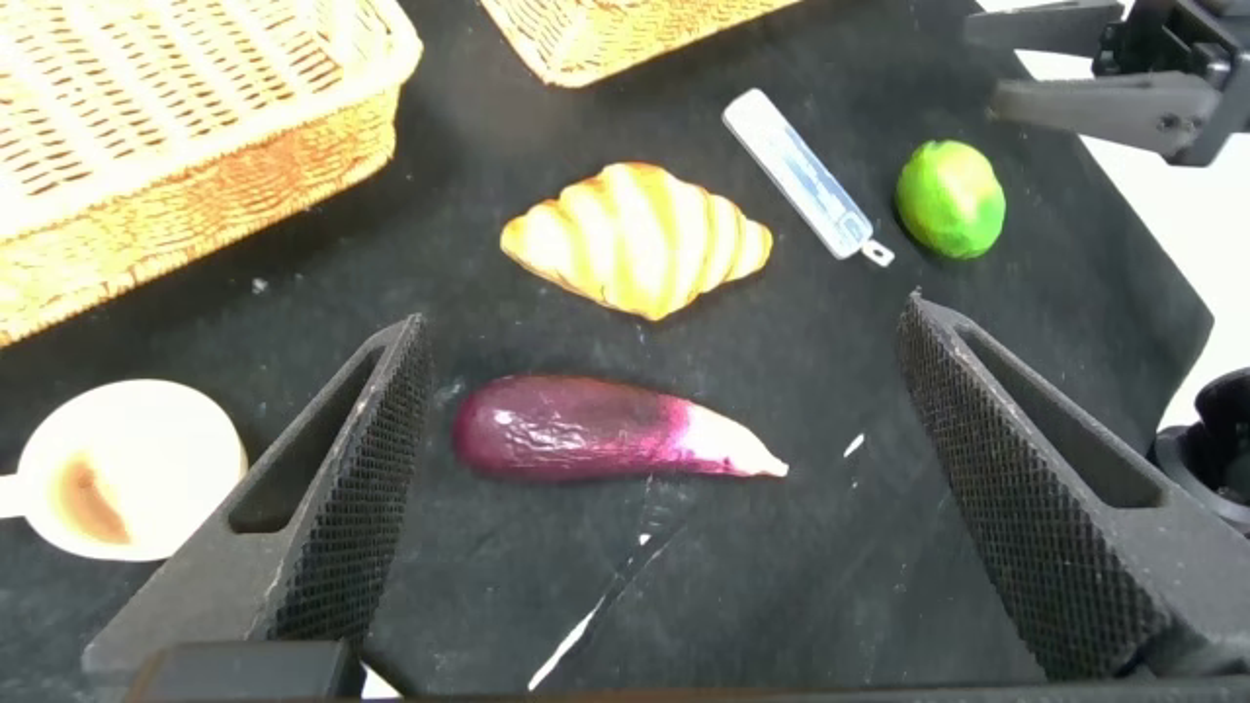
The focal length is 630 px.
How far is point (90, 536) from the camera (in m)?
0.194
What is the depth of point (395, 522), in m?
0.101
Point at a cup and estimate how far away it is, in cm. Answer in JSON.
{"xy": [131, 465], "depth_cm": 21.4}
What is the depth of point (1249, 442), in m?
0.446
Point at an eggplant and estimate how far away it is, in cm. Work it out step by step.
Location: (549, 428)
Edges: (620, 385), (620, 477)
Apparent size = 477 - 385 = 92 px
Actual size ~ 4.0 cm
Distance from the camera = focal length * actual size / apparent size = 630 * 4.0 / 92 = 27.4 cm
